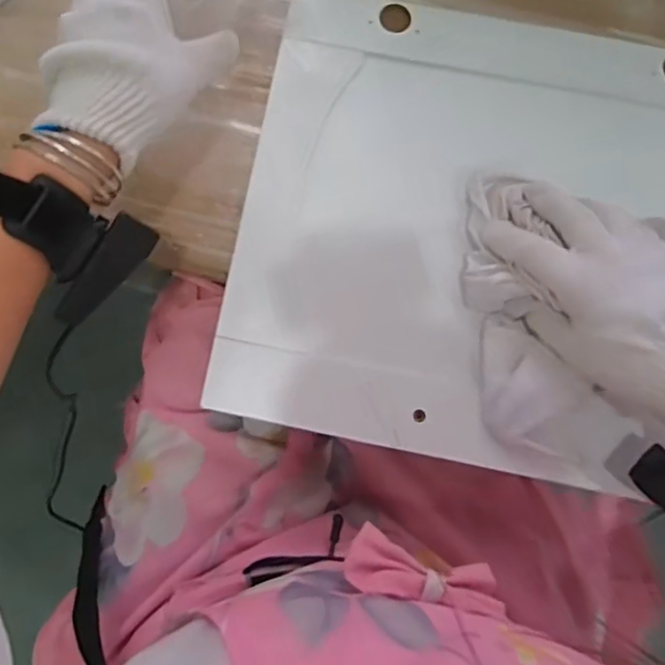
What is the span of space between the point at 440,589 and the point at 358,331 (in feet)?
0.534

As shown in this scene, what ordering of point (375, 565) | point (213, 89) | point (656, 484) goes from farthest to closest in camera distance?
point (213, 89), point (656, 484), point (375, 565)

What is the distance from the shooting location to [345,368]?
433 mm

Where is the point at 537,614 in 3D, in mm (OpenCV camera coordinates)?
(144, 196, 487)

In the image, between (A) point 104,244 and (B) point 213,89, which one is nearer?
(A) point 104,244

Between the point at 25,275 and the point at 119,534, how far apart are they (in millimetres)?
276

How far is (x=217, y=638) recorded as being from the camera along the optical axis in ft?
0.938

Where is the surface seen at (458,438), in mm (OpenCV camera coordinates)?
(81, 66, 426)

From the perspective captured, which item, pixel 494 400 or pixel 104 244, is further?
pixel 494 400

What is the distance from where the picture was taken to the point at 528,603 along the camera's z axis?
488 millimetres

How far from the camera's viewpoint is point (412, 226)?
1.460 ft

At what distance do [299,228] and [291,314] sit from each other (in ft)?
0.207

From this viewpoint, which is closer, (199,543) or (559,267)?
(559,267)

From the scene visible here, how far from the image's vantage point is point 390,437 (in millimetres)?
429

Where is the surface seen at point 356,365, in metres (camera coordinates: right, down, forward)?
(0.015, 0.019, 0.433)

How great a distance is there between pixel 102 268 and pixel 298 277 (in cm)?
14.7

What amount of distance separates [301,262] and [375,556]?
0.628ft

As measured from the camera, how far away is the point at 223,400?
418 mm

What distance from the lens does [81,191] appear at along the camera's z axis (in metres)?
0.298

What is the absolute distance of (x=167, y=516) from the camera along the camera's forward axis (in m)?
0.471

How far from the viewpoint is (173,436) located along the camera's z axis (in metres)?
0.482

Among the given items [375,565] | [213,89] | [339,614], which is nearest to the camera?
[339,614]

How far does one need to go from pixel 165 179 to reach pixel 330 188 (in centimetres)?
12.5
